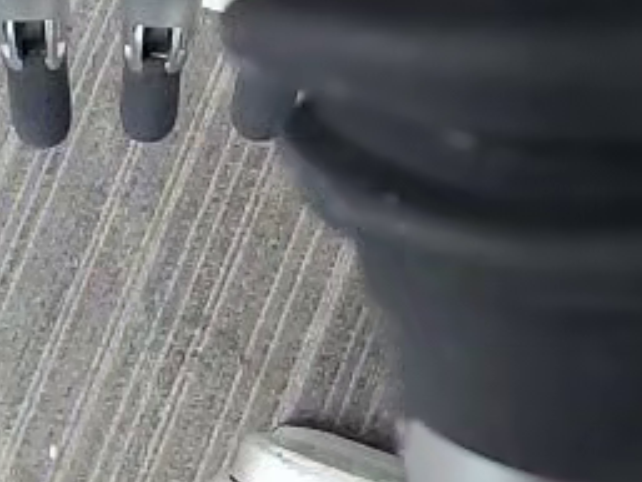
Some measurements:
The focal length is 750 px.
Prompt: What's the depth of the spot at pixel x=553, y=98 in this frame?
Response: around 6.7 cm

Prompt: Tell me the distance from the camera to the spot at pixel x=638, y=345.
Response: around 8.0 cm

Prompt: what depth is the spot at pixel x=223, y=280 at
Response: around 54.7 cm

Prompt: Tell me the distance from the camera to the spot at pixel x=83, y=410.
Response: around 54.6 cm

Prompt: Please tell me the depth of the spot at pixel x=211, y=33 as seen from the camera.
Response: around 55.2 cm

Prompt: What is the distance between the camera and the spot at pixel x=91, y=355?
Response: around 54.6 cm

Prompt: Please estimate how far the spot at pixel x=223, y=280 lies from the spot at pixel x=91, y=355.
Response: around 11.3 cm

Prompt: I need the actual distance from the spot at pixel x=553, y=98 to the spot at pixel x=638, y=345, not the on-screen one.
Response: around 2.8 cm

